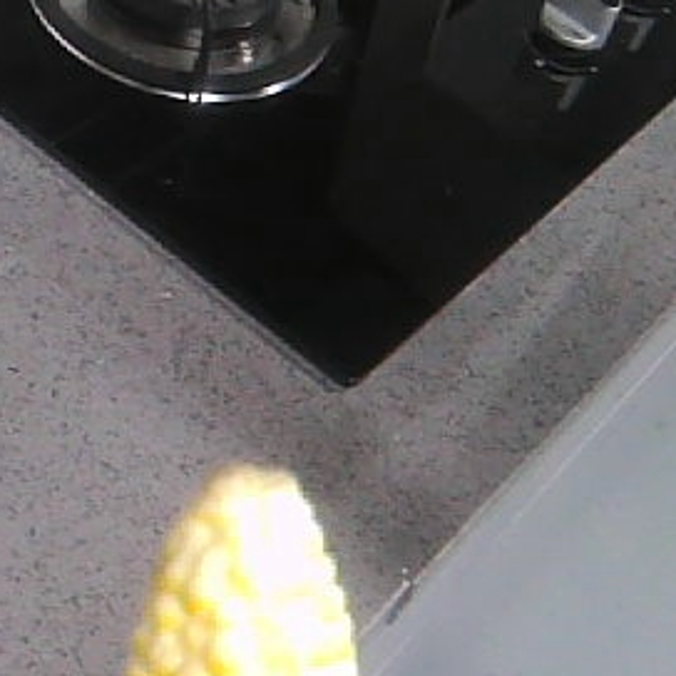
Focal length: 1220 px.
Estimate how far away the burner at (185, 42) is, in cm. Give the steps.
True span ≈ 15.4 cm
Endpoints: (58, 42), (331, 42)
Span in pixels = 331 - 58 = 273 px
Depth = focal length · true span / span in pixels = 1220 · 15.4 / 273 = 68.8 cm
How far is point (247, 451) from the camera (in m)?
0.547
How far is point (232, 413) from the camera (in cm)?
55.5
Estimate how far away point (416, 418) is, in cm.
57.1
